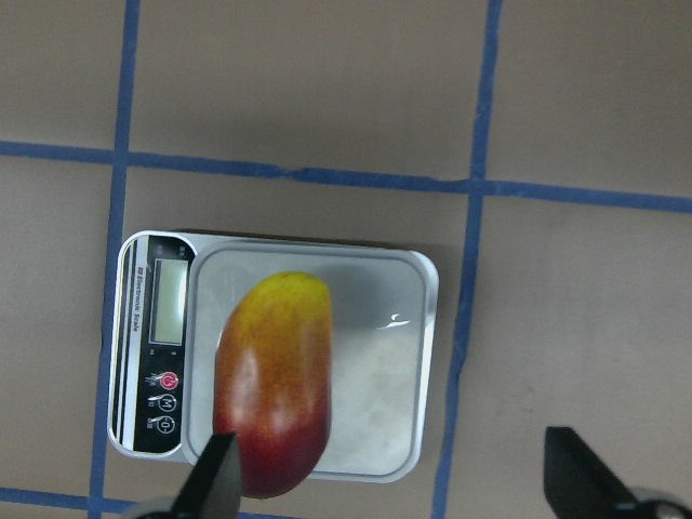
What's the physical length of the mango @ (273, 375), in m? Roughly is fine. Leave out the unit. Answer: 0.12
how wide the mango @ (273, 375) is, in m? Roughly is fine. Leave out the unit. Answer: 0.06
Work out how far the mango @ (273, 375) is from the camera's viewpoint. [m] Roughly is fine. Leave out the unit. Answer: 0.25
